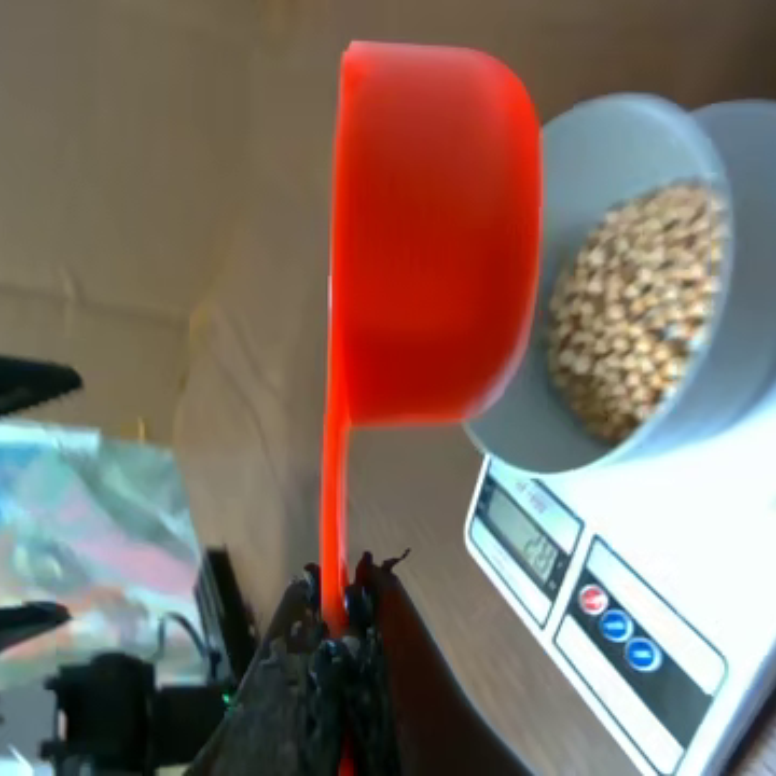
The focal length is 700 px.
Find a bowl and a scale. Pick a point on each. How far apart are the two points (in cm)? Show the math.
Bowl: pixel (626, 143), depth ≈ 22.1 cm
Scale: pixel (669, 561), depth ≈ 23.9 cm
Difference in the image plane ≈ 13.9 cm
Depth difference = 23.9 − 22.1 = 1.8 cm
Straight-line distance = √(difference in the image plane² + depth difference²) = √(13.9² + 1.8²) = 14.0 cm
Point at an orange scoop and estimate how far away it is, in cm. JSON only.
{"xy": [440, 173], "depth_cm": 9.8}
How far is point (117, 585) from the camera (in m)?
1.183
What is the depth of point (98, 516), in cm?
111.5
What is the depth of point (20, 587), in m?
1.133
